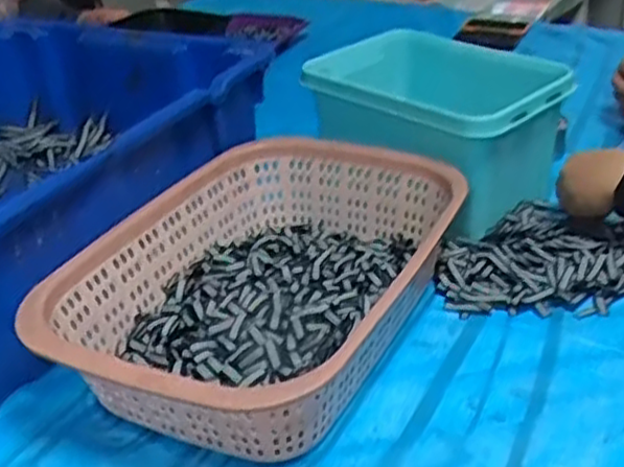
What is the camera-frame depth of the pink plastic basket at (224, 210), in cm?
68.0
